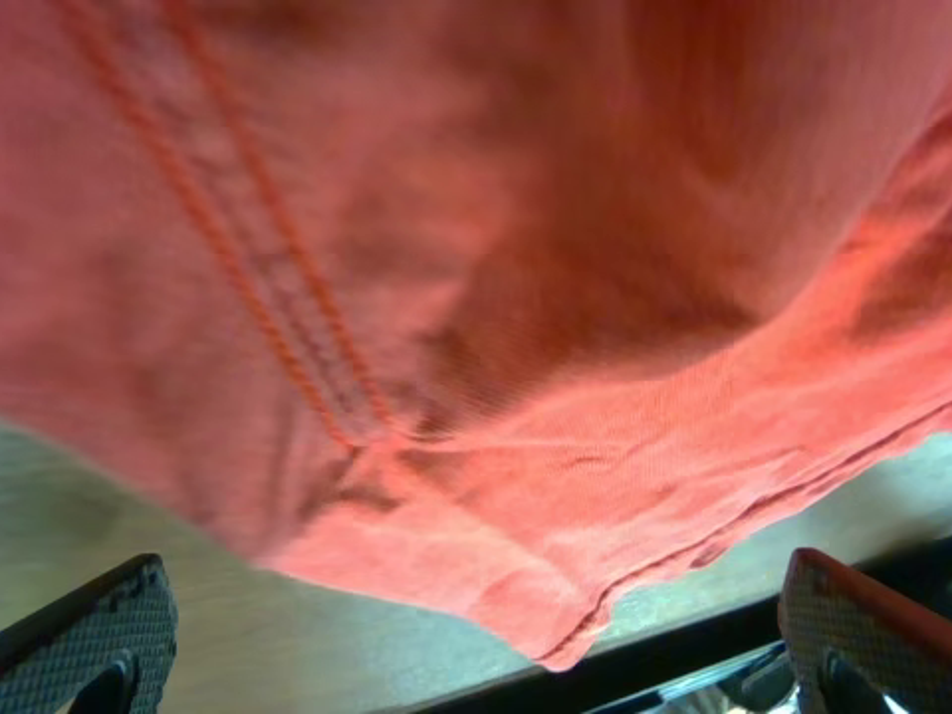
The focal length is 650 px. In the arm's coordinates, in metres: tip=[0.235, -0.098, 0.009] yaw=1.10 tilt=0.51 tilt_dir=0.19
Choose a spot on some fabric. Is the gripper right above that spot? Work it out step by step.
Fabric: pixel (482, 286)
Where the gripper would land: (431, 458)
Error right in the image: about 0.009 m
Error up in the image: about 0.035 m
Image right, in the arm's axes = (cos(yaw), sin(yaw)) = (cos(1.10), sin(1.10)) = (0.454, 0.891)
Image up, in the arm's axes = (-sin(yaw), cos(yaw)) = (-0.891, 0.454)
Move = error right * image right + error up * image up = 0.009 * (0.454, 0.891) + 0.035 * (-0.891, 0.454) = (-0.027, 0.024) m
Target = tip + move = (0.235, -0.098) + (-0.027, 0.024) = (0.208, -0.074) m
Distance to move = sqrt((-0.027)^2 + 0.024^2) = 0.036 m
Lined up (within 0.02 m)? 0.036 >= 0.02, so no
